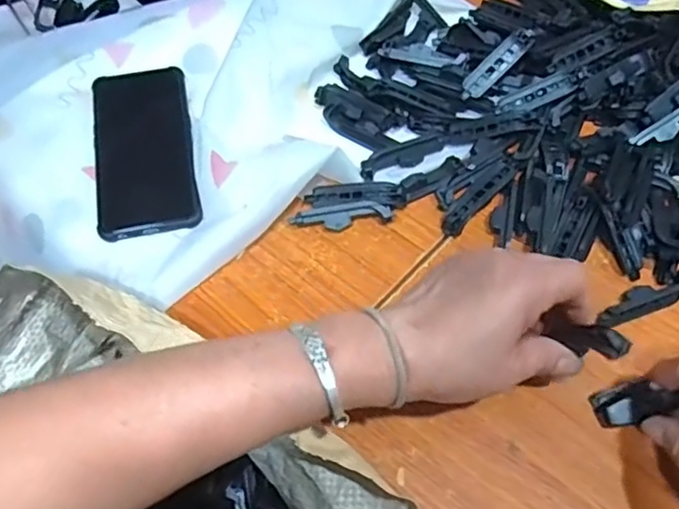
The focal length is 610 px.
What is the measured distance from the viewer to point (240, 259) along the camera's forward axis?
0.445 m

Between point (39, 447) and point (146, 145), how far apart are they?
296 mm

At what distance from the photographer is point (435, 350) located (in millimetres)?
306

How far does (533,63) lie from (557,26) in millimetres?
38

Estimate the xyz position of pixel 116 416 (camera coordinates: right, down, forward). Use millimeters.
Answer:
(-96, 70, 266)

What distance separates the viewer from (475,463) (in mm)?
362

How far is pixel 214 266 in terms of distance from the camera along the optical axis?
1.420 feet

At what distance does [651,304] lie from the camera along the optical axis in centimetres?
40.8

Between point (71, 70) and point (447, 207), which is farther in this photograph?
point (71, 70)

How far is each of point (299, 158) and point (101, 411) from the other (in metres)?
0.230

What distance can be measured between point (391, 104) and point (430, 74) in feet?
0.149

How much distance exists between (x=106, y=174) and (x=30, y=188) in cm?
6.0

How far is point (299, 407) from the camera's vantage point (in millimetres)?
302

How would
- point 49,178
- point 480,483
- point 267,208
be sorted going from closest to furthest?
point 480,483 → point 267,208 → point 49,178

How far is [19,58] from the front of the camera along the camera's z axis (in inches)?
21.11

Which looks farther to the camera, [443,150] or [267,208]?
[443,150]

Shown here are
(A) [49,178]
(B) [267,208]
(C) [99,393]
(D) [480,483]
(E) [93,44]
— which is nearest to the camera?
(C) [99,393]

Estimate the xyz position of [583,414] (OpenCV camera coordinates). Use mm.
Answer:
(151, 100, 378)

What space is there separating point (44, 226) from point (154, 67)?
0.165 meters

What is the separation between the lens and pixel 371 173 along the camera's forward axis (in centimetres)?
47.5

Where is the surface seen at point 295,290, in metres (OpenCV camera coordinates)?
(-0.030, 0.025, 0.428)

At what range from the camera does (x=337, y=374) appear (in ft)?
0.971
